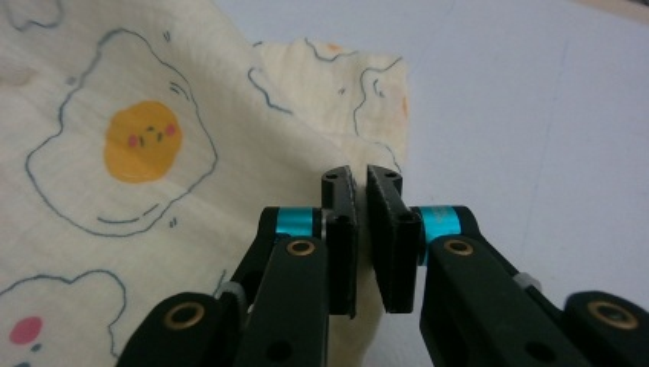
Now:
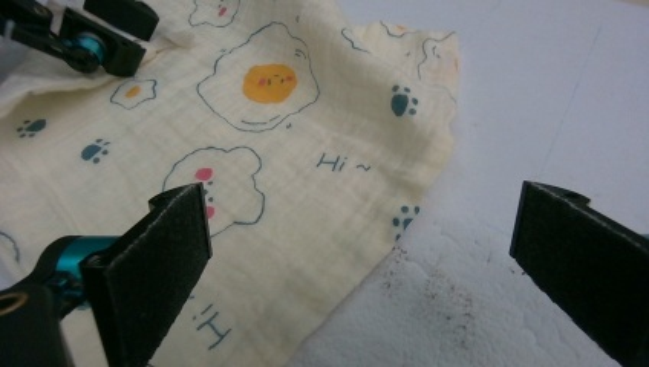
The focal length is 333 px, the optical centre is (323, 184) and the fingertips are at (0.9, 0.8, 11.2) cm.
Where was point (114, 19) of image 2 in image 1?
out of view
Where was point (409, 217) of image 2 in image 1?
out of view
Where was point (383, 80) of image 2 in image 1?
[314, 160]
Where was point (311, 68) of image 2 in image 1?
[199, 116]
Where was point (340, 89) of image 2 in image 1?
[251, 158]
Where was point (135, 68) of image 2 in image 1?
out of view
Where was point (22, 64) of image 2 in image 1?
out of view
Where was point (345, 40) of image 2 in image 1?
[255, 90]
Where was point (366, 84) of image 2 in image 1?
[291, 163]
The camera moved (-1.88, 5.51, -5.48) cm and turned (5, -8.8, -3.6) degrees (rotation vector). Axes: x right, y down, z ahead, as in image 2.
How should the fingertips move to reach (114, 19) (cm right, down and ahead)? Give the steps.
Match in image 1: out of view, so can't triangulate
Estimated depth ≈ 21.9 cm
Right of the camera ≈ -13.9 cm
Down from the camera ≈ -11.0 cm
From the fingertips = (right, down, depth) - fingertips = (-13.9, -11.0, 21.9) - (0.9, 0.8, 11.2) = (-14.8, -11.8, 10.7) cm
Would the fingertips close on that exact spot? no
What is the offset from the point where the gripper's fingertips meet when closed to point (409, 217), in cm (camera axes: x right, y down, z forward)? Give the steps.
Match in image 1: out of view, so can't triangulate
Estimated depth ≈ 14.8 cm
Right of the camera = (x - centre x) * depth / focal length = (409 - 323) * 14.8 / 333 = 3.8 cm
Down from the camera = (y - centre y) * depth / focal length = (217 - 184) * 14.8 / 333 = 1.5 cm
From the fingertips = (right, down, depth) - fingertips = (3.8, 1.5, 14.8) - (0.9, 0.8, 11.2) = (2.9, 0.7, 3.6) cm
Would the fingertips close on that exact spot? no
